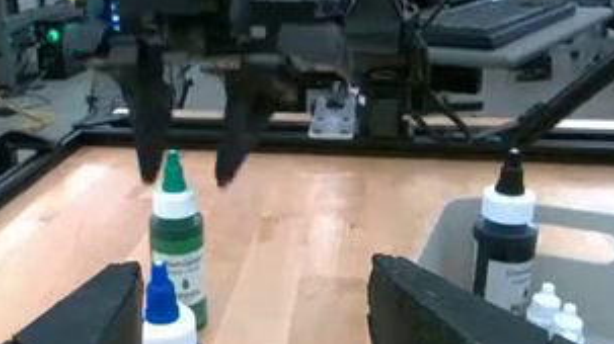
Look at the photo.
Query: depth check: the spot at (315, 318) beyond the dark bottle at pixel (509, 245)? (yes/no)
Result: Yes
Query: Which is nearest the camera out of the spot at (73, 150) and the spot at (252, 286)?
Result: The spot at (252, 286)
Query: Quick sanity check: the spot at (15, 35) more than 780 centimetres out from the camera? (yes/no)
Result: No
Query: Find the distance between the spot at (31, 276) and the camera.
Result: Around 49.1 centimetres
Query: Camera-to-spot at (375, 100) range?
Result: Around 76.6 centimetres
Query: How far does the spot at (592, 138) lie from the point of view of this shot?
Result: Around 78.6 centimetres
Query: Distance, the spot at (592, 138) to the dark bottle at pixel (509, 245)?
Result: Around 48.9 centimetres
